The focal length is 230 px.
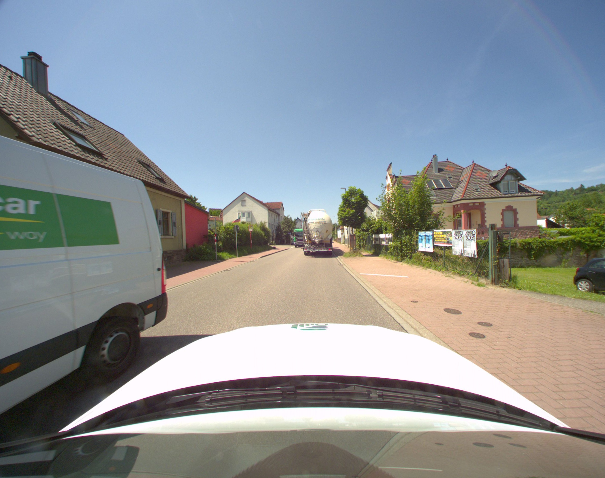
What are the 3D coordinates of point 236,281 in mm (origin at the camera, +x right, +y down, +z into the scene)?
(-2658, 1657, 8608)

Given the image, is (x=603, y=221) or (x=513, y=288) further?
(x=603, y=221)

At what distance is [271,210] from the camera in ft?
170

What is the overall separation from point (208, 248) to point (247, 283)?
11166mm

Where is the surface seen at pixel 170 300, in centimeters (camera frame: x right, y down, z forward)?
(-212, 96, 351)

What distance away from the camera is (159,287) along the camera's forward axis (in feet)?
11.0

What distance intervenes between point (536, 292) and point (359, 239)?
55.7ft

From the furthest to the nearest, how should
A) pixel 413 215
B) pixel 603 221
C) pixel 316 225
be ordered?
pixel 603 221, pixel 316 225, pixel 413 215

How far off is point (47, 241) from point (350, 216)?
15339 mm

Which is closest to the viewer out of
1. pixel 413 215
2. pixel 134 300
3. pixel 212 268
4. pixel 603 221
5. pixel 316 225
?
pixel 134 300

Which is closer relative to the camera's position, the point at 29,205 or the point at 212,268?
the point at 29,205

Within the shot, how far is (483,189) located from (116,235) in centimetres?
3572

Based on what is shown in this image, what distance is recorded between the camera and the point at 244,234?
24203mm

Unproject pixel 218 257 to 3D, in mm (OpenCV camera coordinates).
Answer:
(-6672, 1471, 17147)

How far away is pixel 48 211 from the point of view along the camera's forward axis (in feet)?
6.69

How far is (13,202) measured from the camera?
1.80 m

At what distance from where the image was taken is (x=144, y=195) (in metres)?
3.32

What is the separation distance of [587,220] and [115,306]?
34878 mm

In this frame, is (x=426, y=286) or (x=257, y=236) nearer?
(x=426, y=286)

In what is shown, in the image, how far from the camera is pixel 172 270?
12.1 ft

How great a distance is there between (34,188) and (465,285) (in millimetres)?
8258

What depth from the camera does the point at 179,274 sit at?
12.8 feet

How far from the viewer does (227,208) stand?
170 ft
